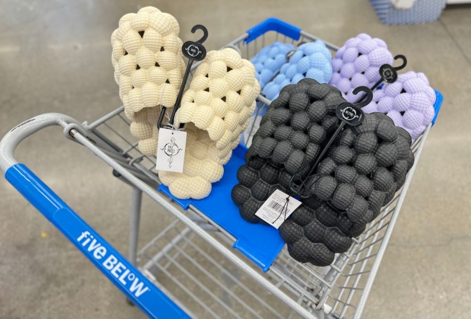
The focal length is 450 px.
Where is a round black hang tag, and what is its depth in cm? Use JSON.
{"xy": [350, 114], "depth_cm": 65.4}
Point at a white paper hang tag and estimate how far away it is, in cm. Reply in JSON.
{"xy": [277, 208], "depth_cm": 73.1}
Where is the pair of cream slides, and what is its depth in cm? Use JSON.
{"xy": [199, 102], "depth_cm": 69.3}
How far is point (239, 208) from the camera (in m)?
0.760
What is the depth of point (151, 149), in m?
0.783
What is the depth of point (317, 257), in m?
0.703
